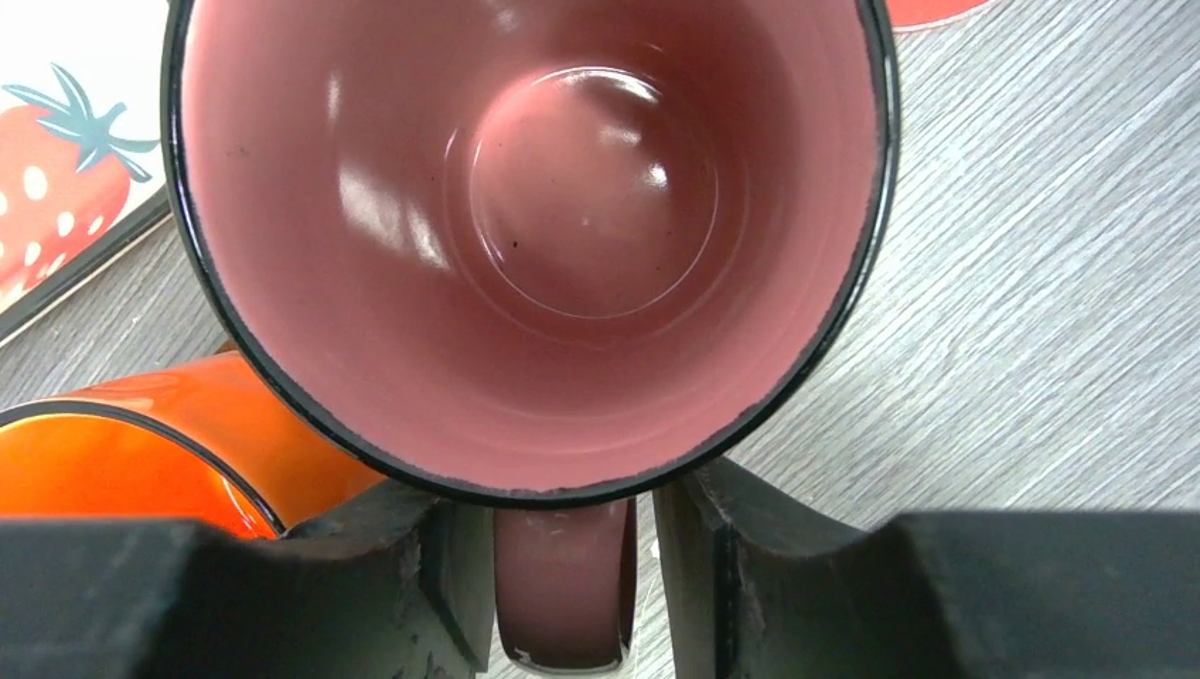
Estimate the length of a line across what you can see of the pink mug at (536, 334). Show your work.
Actual size ~ 7.3 cm
Opposite edges: (231, 334), (834, 334)
Size in the image = 834 - 231 = 603 px
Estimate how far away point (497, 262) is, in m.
0.15
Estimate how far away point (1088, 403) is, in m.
0.18
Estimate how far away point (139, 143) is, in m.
0.19
